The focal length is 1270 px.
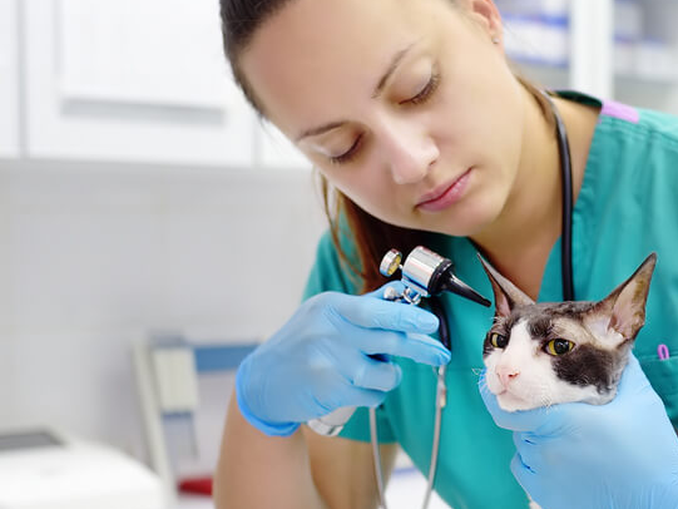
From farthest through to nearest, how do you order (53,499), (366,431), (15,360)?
(15,360)
(53,499)
(366,431)

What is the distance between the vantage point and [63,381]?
2.57 meters

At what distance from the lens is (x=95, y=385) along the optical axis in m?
2.61

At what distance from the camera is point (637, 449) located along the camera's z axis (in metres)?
0.79

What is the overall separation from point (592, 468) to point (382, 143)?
31 cm

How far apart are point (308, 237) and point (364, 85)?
1.94 m

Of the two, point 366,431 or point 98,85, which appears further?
point 98,85

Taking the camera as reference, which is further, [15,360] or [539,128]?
[15,360]

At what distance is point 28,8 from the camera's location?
2.14 meters

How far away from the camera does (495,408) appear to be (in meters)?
0.84

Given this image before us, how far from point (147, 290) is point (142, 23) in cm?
63

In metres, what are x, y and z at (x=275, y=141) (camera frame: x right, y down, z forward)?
(-0.10, -0.19, 2.20)

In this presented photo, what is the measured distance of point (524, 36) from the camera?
2.68 metres

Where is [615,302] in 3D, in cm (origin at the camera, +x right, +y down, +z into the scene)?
(18, 3, 82)

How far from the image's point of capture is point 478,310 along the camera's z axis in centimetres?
108

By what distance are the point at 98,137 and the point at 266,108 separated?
120 centimetres

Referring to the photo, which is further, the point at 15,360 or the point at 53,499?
the point at 15,360

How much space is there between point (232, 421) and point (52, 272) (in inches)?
57.3

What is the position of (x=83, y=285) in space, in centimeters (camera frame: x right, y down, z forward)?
(-50, 6, 259)

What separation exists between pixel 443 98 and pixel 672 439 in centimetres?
32

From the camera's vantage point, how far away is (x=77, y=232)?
2.58 meters

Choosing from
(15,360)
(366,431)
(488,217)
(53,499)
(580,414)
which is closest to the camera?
(580,414)

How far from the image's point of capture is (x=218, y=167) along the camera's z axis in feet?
7.69
